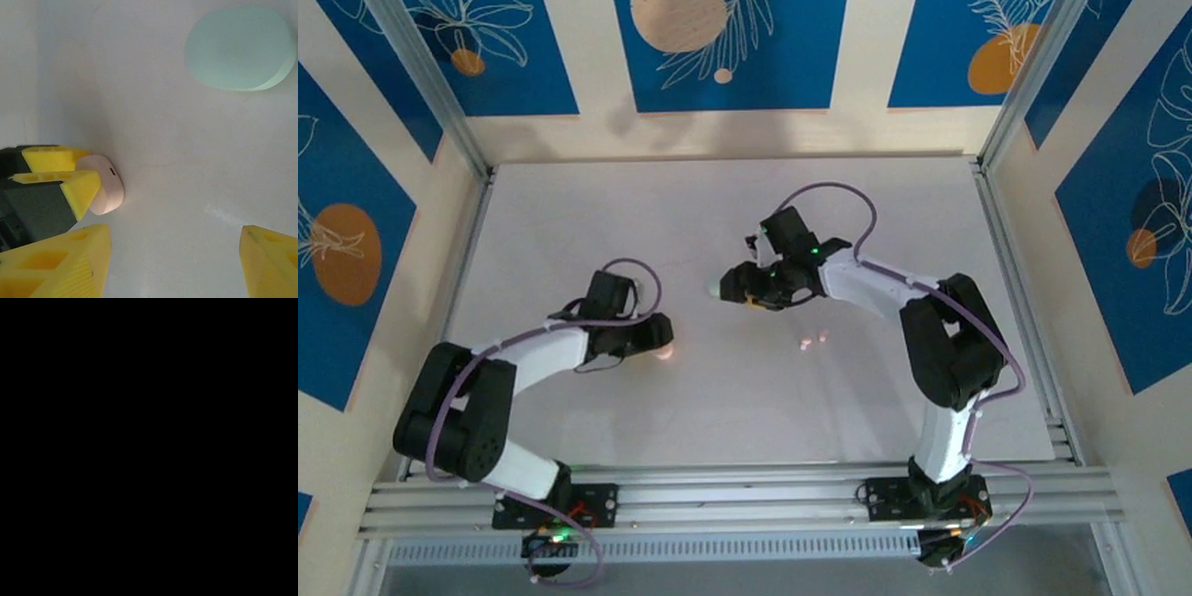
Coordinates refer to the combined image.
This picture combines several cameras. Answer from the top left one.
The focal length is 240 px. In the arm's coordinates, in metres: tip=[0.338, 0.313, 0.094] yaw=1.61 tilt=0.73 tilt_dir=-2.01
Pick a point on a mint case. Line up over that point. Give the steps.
Mint case: at (241, 49)
Going straight down, the gripper lands at: (252, 187)
Gap right in the picture: about 0.000 m
Gap up in the picture: about 0.078 m
Picture right, in the arm's axes = (cos(yaw), sin(yaw)) = (cos(1.61), sin(1.61)) = (-0.039, 0.999)
Picture up, in the arm's axes = (-sin(yaw), cos(yaw)) = (-0.999, -0.039)
Move = gap right * picture right + gap up * picture up = 0.000 * (-0.039, 0.999) + 0.078 * (-0.999, -0.039) = (-0.078, -0.003) m
Goal = tip + move = (0.338, 0.313) + (-0.078, -0.003) = (0.260, 0.310) m
Distance to move = sqrt((-0.078)^2 + (-0.003)^2) = 0.078 m
Lined up to begin with (within 0.02 m)? 0.078 >= 0.02, so no
